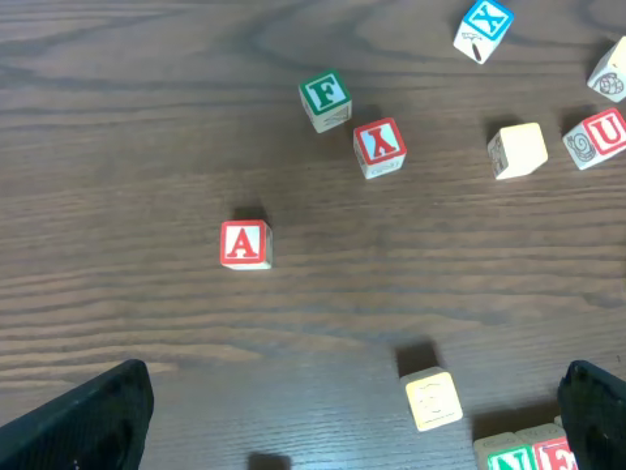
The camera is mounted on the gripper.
<question>Are the gripper and the cube seen at [247, 244] aligned to within 0.038 m?</question>
<answer>No.</answer>
<question>How far in front of the tool tip does the cube seen at [247, 244] sit along the gripper's axis, ignoring sideways offset? Tell me briefly.</question>
<answer>0.186 m forward.</answer>
